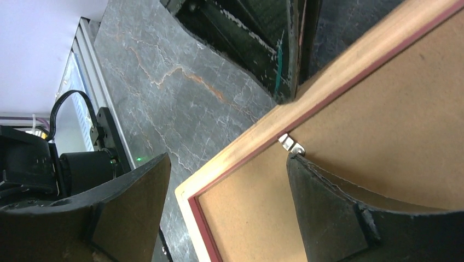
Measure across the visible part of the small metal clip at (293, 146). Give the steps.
Real size: about 1.8 cm
Edge pixels: (280, 136), (303, 155)
Size in the image = sqrt((303 - 280)^2 + (155 - 136)^2) = 30 px
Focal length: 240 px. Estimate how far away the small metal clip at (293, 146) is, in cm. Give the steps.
Distance from the camera = focal length * real size / size in the image = 240 * 1.8 / 30 = 14.4 cm
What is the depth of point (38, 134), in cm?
55.9
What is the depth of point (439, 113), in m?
0.107
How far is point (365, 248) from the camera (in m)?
0.064
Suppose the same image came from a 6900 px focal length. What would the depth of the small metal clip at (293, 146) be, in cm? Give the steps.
Distance from the camera = focal length * real size / size in the image = 6900 * 1.8 / 30 = 414.0 cm
